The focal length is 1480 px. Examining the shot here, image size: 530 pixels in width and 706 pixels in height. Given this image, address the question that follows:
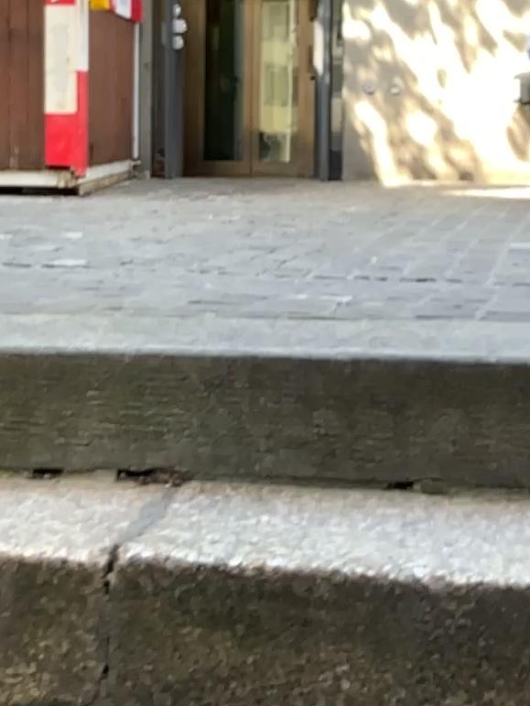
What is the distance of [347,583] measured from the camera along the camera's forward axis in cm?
145

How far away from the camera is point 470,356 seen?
1.73 m

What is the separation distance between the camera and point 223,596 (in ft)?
4.84

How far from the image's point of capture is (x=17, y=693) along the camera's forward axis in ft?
5.06

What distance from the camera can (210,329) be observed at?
1.96 m

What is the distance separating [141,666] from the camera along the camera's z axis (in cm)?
151

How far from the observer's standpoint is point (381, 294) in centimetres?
226
